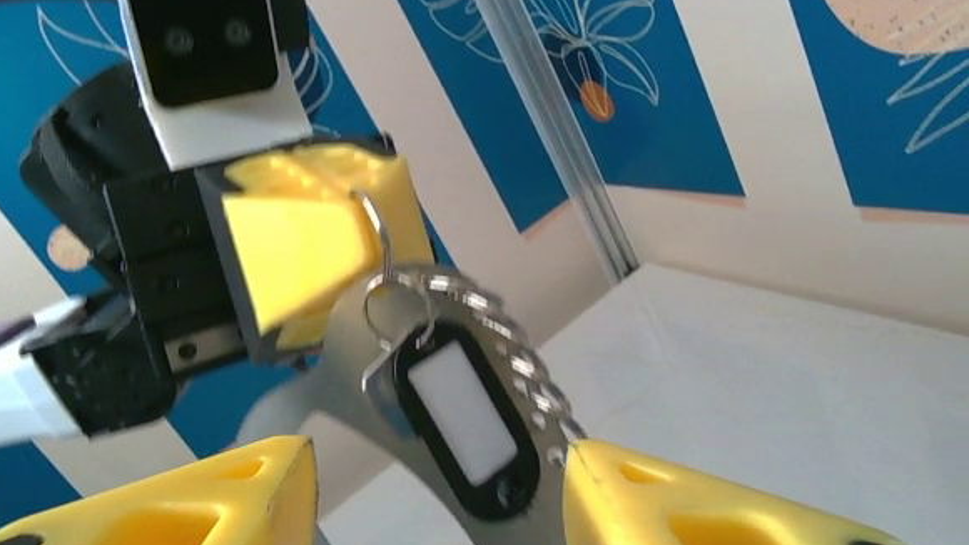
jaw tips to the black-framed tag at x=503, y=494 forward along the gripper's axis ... 3 centimetres
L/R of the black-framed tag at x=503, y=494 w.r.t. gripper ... right
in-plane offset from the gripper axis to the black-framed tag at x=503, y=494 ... right: 1 centimetre, down: 4 centimetres
